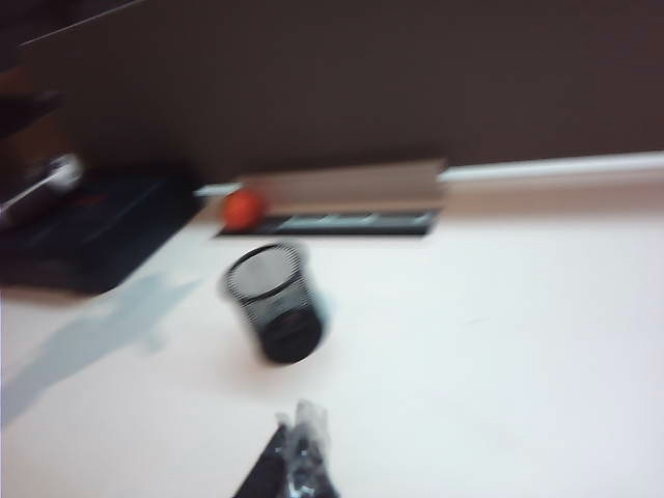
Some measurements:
Question: The surface at (46, 461) or the surface at (418, 240), which one's closer?
Answer: the surface at (46, 461)

Question: Between the surface at (82, 39) and the surface at (391, 340), which is at greater depth?
Answer: the surface at (82, 39)

Question: Tell me how far into the scene the surface at (434, 362) sits, measured from the camera. No need to be exact.
Answer: 45 cm

Question: Give me the range from the camera to the surface at (625, 234). No need to be exact.
Answer: 51 cm

Question: What is the distance between the camera and the surface at (194, 216)? No need to be exact.
Answer: 88 cm

